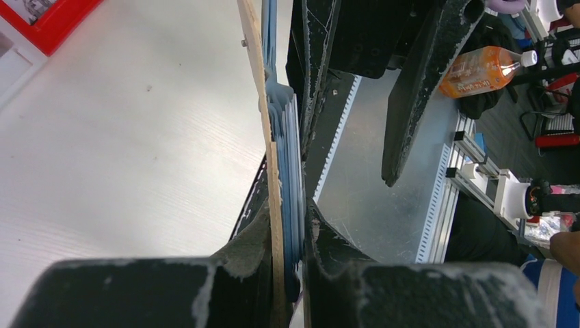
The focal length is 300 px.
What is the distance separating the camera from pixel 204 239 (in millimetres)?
421

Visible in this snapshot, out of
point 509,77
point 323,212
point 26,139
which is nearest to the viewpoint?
point 26,139

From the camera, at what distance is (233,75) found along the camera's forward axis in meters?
0.451

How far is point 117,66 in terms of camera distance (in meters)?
0.364

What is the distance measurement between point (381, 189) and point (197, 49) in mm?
446

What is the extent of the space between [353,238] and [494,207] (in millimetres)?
572

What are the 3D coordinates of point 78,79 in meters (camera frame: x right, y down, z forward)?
(-0.251, -0.100, 0.341)

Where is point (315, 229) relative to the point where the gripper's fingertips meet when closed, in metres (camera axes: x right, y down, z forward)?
(0.009, 0.003, -0.052)

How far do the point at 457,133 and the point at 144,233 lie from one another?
795 mm

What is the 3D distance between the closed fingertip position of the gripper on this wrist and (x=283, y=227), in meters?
0.051

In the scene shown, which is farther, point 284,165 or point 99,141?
point 99,141

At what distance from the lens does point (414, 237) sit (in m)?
0.697

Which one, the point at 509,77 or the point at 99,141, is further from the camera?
the point at 509,77

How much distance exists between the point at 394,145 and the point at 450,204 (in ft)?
2.516

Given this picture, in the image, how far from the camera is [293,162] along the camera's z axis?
0.103 metres

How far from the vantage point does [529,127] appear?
3.472 metres

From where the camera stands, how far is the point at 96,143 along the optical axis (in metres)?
0.350

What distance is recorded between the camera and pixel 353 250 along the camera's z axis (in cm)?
8.2

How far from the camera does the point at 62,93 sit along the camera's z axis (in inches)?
13.10

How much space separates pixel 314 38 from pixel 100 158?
0.331 meters

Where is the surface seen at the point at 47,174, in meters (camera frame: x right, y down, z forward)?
(-0.272, 0.011, 0.323)

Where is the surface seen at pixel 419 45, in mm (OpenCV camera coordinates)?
(58, -56, 137)

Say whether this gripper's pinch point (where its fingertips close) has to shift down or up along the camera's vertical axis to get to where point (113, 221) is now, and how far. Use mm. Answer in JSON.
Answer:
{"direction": "down", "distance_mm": 51}

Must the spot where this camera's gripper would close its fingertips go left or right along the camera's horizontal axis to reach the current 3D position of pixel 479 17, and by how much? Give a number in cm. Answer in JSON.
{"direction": "right", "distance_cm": 7.9}

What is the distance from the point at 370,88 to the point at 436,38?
1.710ft

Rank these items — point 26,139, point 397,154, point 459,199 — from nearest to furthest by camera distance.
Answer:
1. point 397,154
2. point 26,139
3. point 459,199
